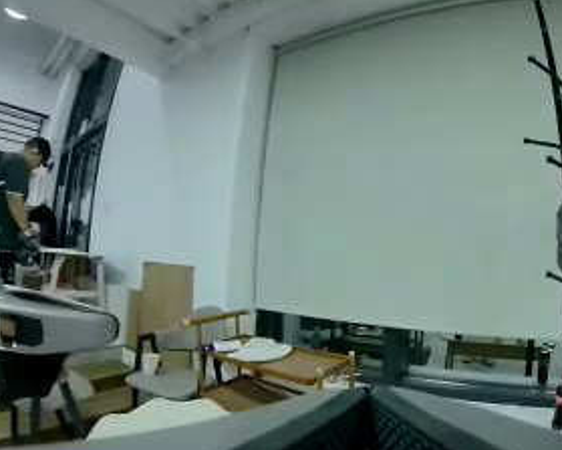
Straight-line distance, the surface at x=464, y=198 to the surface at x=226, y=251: 1.36m.
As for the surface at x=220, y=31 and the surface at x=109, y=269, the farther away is the surface at x=109, y=269.
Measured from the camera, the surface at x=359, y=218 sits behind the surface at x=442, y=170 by 0.26m.
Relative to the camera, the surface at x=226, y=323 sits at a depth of 1.72m.
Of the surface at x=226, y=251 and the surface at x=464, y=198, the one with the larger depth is the surface at x=226, y=251.
